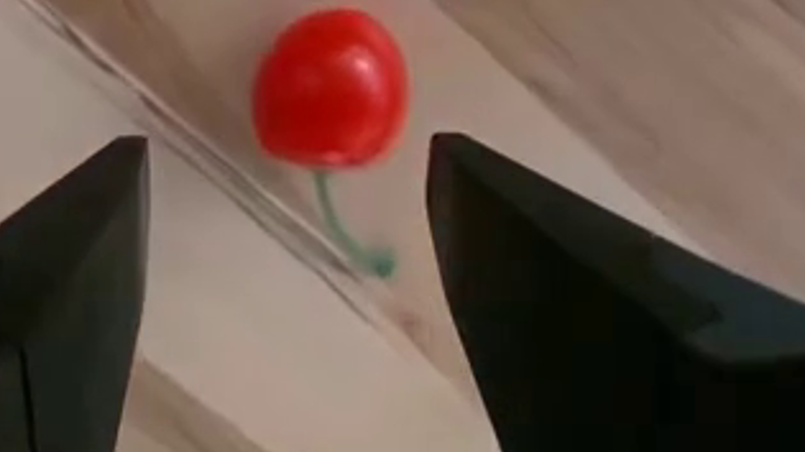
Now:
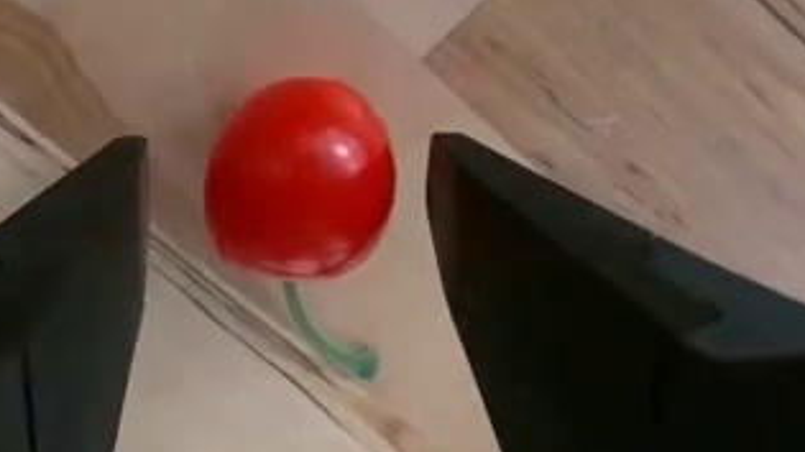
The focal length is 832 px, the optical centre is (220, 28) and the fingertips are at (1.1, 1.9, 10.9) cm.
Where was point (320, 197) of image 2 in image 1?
[346, 102]
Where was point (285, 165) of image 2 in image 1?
[316, 76]
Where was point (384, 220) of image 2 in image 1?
[401, 120]
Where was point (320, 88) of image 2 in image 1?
[346, 15]
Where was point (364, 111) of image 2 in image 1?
[382, 34]
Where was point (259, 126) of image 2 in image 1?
[295, 47]
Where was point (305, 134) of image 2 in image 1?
[333, 51]
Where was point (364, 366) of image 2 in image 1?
[381, 265]
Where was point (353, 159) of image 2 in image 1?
[373, 71]
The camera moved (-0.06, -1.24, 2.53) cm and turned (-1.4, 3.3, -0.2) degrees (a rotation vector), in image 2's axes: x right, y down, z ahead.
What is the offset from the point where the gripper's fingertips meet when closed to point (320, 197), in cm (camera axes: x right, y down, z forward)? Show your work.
Match in image 1: (346, 102)
Lens distortion: small
Corrected for the turn = (346, 102) rotated by (1.4, -3.3, 0.2) degrees = (297, 81)
Shift in y = 81 - 197 = -116 px
Pixels from centre = 81 - 28 = 53 px
Depth = (focal length * move down - pixels from centre * move ahead) / shift = (832 * (-1.24) - 53 * 2.53) / (-116) = (-1031.68 - 134.09) / (-116) = -1165.77 / (-116) = 10.0 cm
Right of the camera = (x - centre x) * depth / focal length = (320 - 220) * 10.0 / 832 = 1.2 cm
Down from the camera = (y - centre y) * depth / focal length = (197 - 28) * 10.0 / 832 = 2.0 cm
From the fingertips = (right, down, depth) - fingertips = (1.2, 2.0, 10.0) - (1.1, 1.9, 10.9) = (0.1, 0.1, -0.9) cm
Would the fingertips close on that exact spot? yes
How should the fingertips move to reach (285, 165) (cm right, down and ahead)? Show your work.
Match in image 1: (316, 76)
Lens distortion: small
Corrected for the turn = (316, 76) rotated by (1.4, -3.3, 0.2) degrees = (267, 56)
Shift in y = 56 - 165 = -109 px
Pixels from centre = 56 - 28 = 28 px
Depth = (focal length * move down - pixels from centre * move ahead) / shift = (832 * (-1.24) - 28 * 2.53) / (-109) = (-1031.68 - 70.84) / (-109) = -1102.52 / (-109) = 10.1 cm
Right of the camera = (x - centre x) * depth / focal length = (285 - 220) * 10.1 / 832 = 0.8 cm
Down from the camera = (y - centre y) * depth / focal length = (165 - 28) * 10.1 / 832 = 1.7 cm
From the fingertips = (right, down, depth) - fingertips = (0.8, 1.7, 10.1) - (1.1, 1.9, 10.9) = (-0.3, -0.2, -0.8) cm
Would the fingertips close on that exact spot? yes
